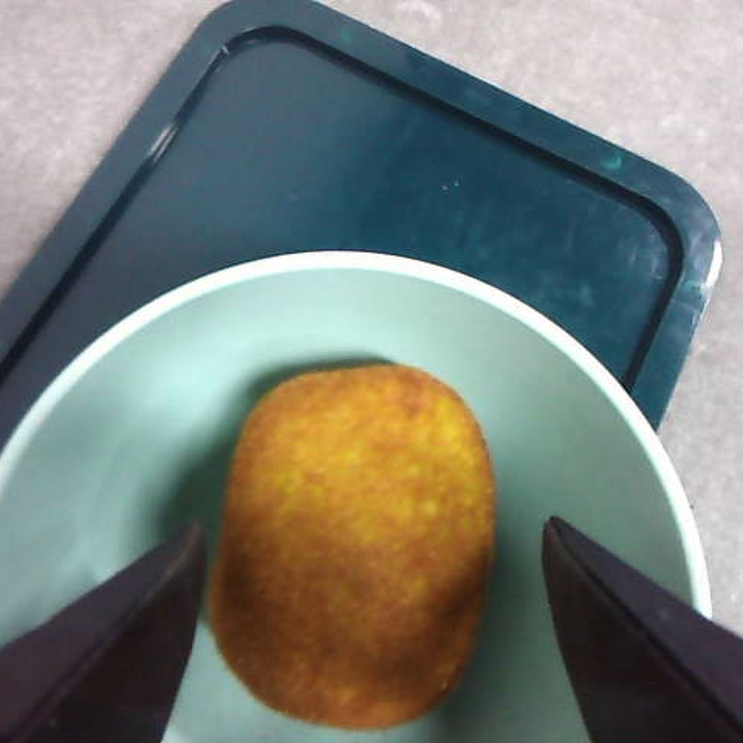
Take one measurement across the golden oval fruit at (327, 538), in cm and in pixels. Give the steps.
True size ~ 5.5 cm
Opposite edges: (221, 521), (490, 566)
Size in pixels = sqrt((490 - 221)**2 + (566 - 521)**2) = 273 px
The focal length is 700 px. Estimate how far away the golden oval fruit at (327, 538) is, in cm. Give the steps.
Distance = focal length * true size / size in pixels = 700 * 5.5 / 273 = 14.1 cm
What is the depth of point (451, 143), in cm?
20.6
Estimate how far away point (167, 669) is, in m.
0.105
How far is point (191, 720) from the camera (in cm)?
14.9
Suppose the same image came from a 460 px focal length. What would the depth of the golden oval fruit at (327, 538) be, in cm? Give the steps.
Distance = focal length * true size / size in pixels = 460 * 5.5 / 273 = 9.3 cm
